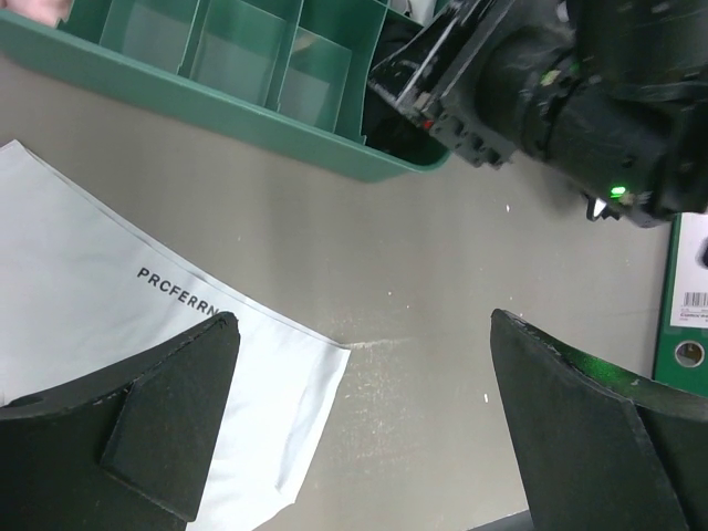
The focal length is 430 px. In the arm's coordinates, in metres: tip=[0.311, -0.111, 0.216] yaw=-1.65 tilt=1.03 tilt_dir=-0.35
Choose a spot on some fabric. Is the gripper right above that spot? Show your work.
Fabric: pixel (108, 293)
Spot straight below the gripper: (261, 315)
Error right in the picture ≈ -0.105 m
Error up in the picture ≈ 0.016 m
Picture right, in the arm's axes = (cos(yaw), sin(yaw)) = (cos(-1.65), sin(-1.65)) = (-0.079, -0.997)
Picture up, in the arm's axes = (-sin(yaw), cos(yaw)) = (0.997, -0.079)
Move = error right × picture right + error up × picture up = -0.105 × (-0.079, -0.997) + 0.016 × (0.997, -0.079) = (0.024, 0.103) m
Goal = tip + move = (0.311, -0.111) + (0.024, 0.103) = (0.335, -0.008) m
Length of the move = √(0.024² + 0.103²) = 0.106 m
Lined up (within 0.02 m)? 0.106 ≥ 0.02, so no
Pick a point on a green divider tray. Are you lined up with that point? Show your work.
Green divider tray: pixel (269, 74)
Spot straight below the gripper: (261, 315)
Error right in the picture ≈ 0.001 m
Error up in the picture ≈ 0.192 m
Picture right, in the arm's axes = (cos(yaw), sin(yaw)) = (cos(-1.65), sin(-1.65)) = (-0.079, -0.997)
Picture up, in the arm's axes = (-sin(yaw), cos(yaw)) = (0.997, -0.079)
Move = error right × picture right + error up × picture up = 0.001 × (-0.079, -0.997) + 0.192 × (0.997, -0.079) = (0.191, -0.016) m
Goal = tip + move = (0.311, -0.111) + (0.191, -0.016) = (0.502, -0.127) m
Length of the move = √(0.191² + (-0.016)²) = 0.192 m
Lined up (within 0.02 m)? 0.192 ≥ 0.02, so no
